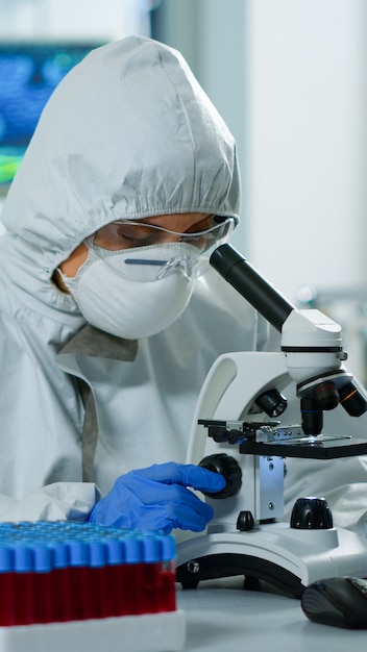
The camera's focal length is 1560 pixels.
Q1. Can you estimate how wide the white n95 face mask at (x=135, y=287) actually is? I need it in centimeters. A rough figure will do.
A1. 13 centimeters.

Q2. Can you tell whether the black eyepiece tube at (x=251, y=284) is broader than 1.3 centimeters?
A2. Yes.

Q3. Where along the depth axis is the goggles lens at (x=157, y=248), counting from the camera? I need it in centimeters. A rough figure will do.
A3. 165 centimeters.

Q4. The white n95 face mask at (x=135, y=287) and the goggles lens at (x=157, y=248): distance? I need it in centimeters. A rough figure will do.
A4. 5 centimeters.

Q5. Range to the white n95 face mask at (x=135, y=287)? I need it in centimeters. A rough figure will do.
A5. 166 centimeters.

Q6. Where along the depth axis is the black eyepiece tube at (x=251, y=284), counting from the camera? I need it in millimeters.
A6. 1498 millimeters.

